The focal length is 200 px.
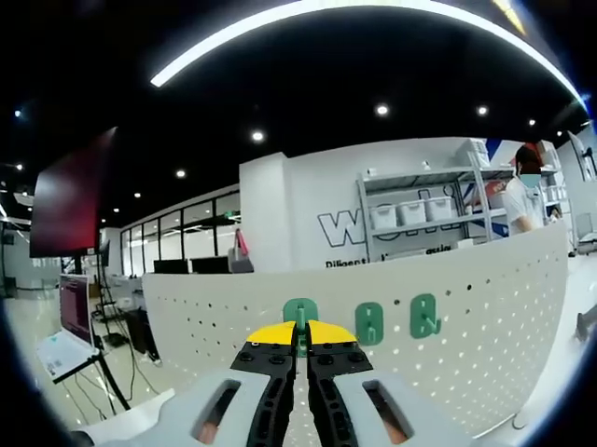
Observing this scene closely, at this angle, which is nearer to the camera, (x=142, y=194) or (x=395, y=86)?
(x=395, y=86)

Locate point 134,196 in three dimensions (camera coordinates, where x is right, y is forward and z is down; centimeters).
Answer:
(-406.6, 348.7, -81.5)

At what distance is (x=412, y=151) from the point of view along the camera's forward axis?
7.834ft

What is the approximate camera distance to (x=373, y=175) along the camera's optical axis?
1.954 meters

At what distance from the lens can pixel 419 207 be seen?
1.785m

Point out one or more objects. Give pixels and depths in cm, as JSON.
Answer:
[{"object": "green hook", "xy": [300, 313], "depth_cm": 12.1}]

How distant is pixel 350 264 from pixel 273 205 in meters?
1.263

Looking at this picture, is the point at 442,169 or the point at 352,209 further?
the point at 352,209

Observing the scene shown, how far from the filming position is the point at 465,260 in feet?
0.439

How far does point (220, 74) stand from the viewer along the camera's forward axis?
1.547 m

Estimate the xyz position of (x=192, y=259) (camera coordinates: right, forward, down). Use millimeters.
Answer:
(-2226, 3573, 596)

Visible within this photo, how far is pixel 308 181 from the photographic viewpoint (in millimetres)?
2756

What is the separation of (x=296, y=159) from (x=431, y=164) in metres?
2.040

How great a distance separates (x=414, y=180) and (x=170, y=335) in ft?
8.109

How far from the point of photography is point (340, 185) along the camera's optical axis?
8.595 feet

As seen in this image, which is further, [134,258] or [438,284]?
[134,258]

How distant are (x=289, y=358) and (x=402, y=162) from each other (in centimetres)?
293.2

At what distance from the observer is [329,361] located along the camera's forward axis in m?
0.067
